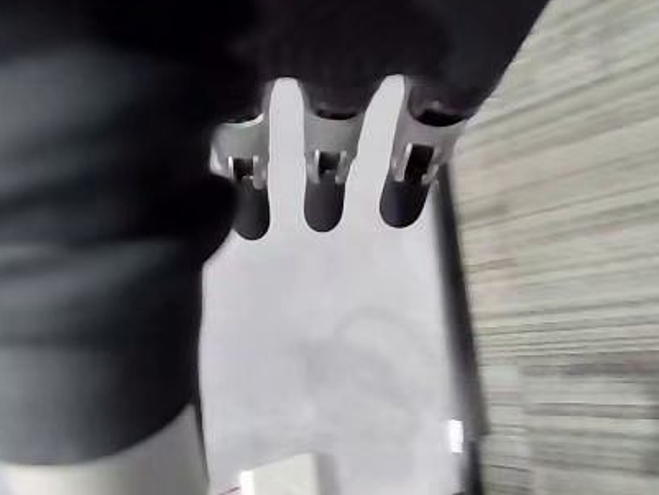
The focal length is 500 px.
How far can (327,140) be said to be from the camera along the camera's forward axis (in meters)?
0.14

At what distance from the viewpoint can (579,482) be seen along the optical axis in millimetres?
606

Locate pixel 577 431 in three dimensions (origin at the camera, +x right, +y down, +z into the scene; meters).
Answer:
(0.300, 0.224, 0.610)

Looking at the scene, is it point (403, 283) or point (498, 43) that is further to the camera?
point (403, 283)

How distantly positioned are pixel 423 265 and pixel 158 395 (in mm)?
660

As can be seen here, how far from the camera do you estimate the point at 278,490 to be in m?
0.45

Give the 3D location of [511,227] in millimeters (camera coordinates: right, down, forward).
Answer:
(237, -25, 674)

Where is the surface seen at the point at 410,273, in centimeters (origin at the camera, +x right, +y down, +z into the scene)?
(10.7, 3.5, 67.3)

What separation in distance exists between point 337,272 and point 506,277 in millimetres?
251

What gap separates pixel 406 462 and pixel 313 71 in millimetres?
604

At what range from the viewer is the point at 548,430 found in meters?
0.63

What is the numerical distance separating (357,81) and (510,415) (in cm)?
67.3

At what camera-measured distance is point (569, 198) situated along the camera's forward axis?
24.70 inches

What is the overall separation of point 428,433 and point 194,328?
0.64 metres

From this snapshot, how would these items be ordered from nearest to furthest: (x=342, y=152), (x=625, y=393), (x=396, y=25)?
1. (x=396, y=25)
2. (x=342, y=152)
3. (x=625, y=393)

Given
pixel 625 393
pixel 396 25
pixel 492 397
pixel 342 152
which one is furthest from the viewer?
pixel 492 397

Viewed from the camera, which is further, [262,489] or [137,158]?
[262,489]

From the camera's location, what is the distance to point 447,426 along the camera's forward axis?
2.220 feet

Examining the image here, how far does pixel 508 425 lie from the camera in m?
0.67

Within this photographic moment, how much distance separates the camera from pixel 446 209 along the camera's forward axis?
73.8 centimetres

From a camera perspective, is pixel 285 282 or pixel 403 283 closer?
pixel 285 282

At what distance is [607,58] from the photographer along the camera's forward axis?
606 millimetres

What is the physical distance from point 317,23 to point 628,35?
0.65 meters
